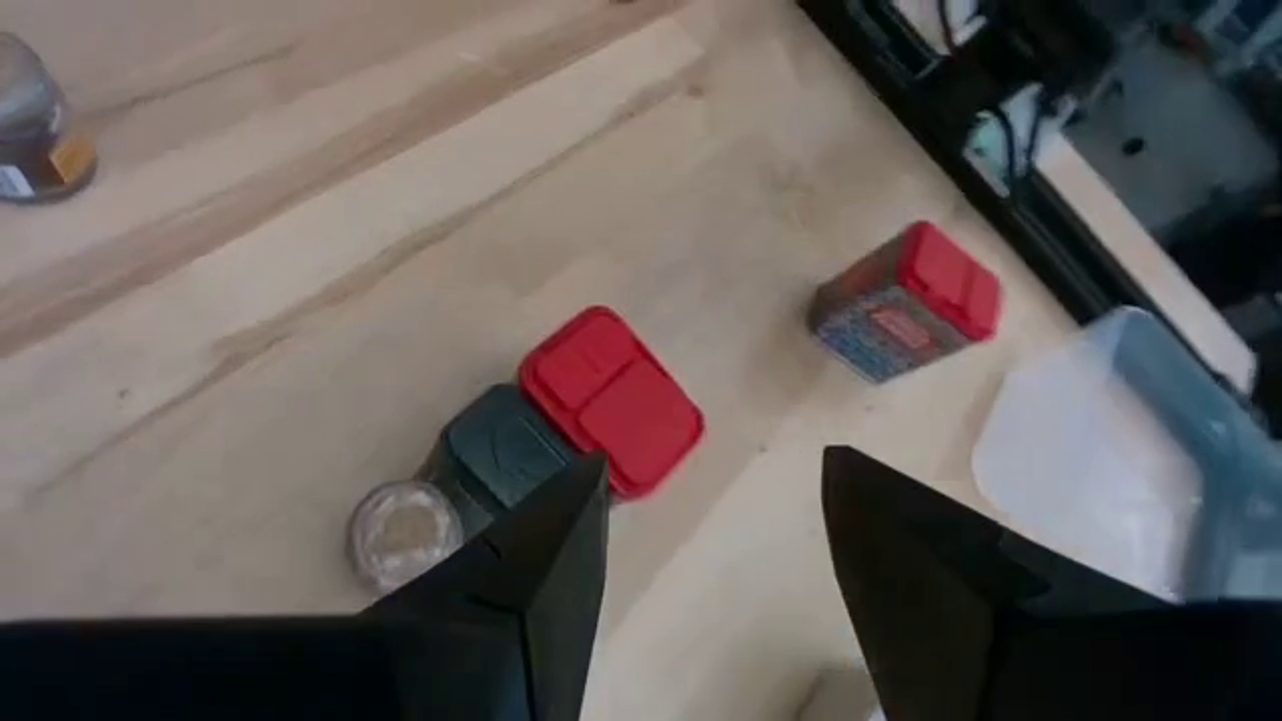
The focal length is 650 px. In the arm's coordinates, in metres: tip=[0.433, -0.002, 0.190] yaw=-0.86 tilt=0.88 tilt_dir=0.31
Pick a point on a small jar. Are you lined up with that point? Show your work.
Small jar: pixel (47, 149)
Spot straight below the gripper: (469, 581)
Offset right in the picture ~ -0.173 m
Offset up in the picture ~ 0.137 m
Picture right, in the arm's axes = (cos(yaw), sin(yaw)) = (cos(-0.86), sin(-0.86)) = (0.652, -0.758)
Picture up, in the arm's axes = (-sin(yaw), cos(yaw)) = (0.758, 0.652)
Move = offset right * picture right + offset up * picture up = -0.173 * (0.652, -0.758) + 0.137 * (0.758, 0.652) = (-0.009, 0.220) m
Goal = tip + move = (0.433, -0.002) + (-0.009, 0.220) = (0.424, 0.218) m
Distance to move = sqrt((-0.009)**2 + 0.220**2) = 0.220 m
Lined up (within 0.02 m)? 0.220 >= 0.02, so no
